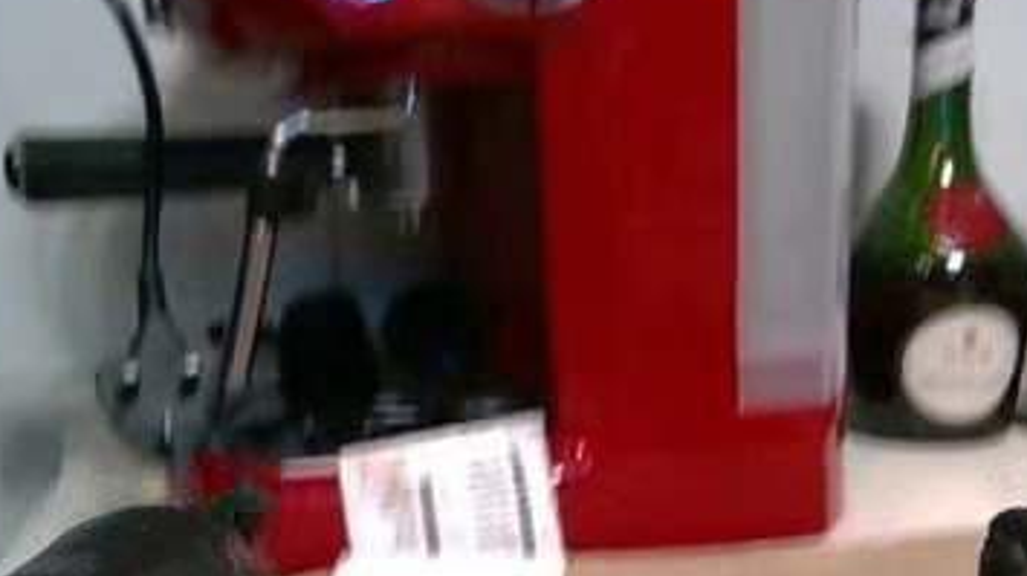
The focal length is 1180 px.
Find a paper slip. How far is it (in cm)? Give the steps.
Location: (449, 565)
Endpoints: (349, 528), (560, 537)
Span in the image = sqrt((560 - 349)**2 + (537 - 528)**2) = 211 px
Real span ~ 7.2 cm
Depth = focal length * real span / span in the image = 1180 * 7.2 / 211 = 40.3 cm
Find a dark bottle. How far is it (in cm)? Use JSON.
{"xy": [947, 276], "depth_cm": 54.5}
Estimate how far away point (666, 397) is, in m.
0.41
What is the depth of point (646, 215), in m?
0.40
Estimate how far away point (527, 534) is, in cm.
40.2
